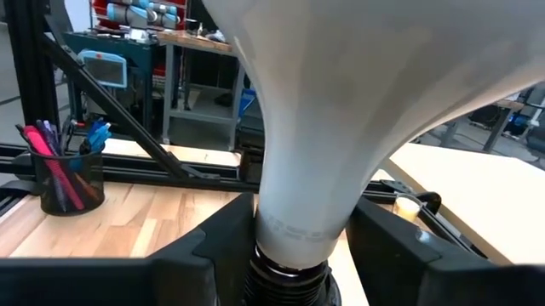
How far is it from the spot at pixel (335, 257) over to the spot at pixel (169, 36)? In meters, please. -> I get 2.017 m.
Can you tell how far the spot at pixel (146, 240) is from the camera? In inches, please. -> About 14.9 in from the camera.
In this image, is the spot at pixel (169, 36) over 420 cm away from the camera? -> no
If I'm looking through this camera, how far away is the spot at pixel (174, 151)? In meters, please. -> Around 0.626 m.
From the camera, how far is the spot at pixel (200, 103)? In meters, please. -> Depth: 2.475 m.
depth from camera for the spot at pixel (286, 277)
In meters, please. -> Depth: 0.096 m.
